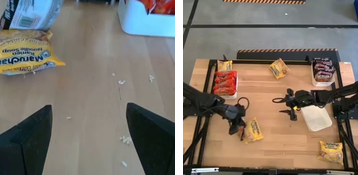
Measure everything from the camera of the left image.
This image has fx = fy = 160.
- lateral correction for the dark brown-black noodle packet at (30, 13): Left.
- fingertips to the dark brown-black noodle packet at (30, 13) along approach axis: 23 cm.
